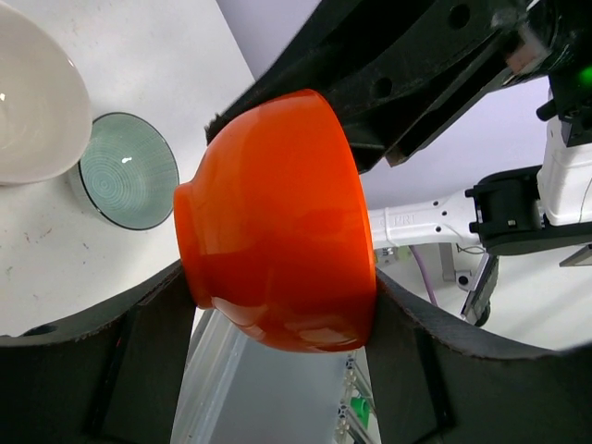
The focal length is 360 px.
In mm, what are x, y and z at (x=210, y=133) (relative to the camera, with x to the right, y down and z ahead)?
(-40, -43, 172)

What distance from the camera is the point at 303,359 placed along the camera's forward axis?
724 mm

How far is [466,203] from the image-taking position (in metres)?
0.456

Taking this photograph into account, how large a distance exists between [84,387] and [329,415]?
2.775 feet

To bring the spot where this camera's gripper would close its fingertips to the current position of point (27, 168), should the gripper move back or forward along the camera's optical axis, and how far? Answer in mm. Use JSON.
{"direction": "forward", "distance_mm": 100}

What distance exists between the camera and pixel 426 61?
0.124 metres

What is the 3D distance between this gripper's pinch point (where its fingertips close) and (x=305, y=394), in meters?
0.651

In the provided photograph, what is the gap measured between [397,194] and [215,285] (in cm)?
76.7

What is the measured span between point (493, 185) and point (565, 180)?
0.407 feet

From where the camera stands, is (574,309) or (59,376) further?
(574,309)

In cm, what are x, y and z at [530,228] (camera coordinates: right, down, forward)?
(26.9, 0.5, 40.9)

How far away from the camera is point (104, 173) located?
0.353 m

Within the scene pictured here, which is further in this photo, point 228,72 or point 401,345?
point 228,72

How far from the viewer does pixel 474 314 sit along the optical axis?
824 mm

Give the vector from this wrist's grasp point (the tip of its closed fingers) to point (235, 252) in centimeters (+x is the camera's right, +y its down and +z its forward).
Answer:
(-1.3, -0.9, -3.5)

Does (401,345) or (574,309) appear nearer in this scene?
(401,345)

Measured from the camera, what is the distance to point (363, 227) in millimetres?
106

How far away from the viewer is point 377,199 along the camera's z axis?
0.862 metres

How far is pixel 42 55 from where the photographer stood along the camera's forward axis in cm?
25.9

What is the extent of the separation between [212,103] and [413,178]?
46.1cm

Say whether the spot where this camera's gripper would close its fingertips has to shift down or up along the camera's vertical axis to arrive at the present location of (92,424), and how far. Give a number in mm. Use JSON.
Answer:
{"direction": "down", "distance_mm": 23}

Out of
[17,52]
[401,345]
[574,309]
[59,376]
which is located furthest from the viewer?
[574,309]

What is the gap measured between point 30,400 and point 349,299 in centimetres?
8.0

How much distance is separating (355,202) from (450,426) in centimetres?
6.1

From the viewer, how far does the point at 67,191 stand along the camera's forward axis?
0.340m

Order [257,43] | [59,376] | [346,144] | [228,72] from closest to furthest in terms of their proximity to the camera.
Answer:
[59,376] < [346,144] < [228,72] < [257,43]

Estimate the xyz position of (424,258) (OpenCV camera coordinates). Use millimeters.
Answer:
(345, 91, 964)
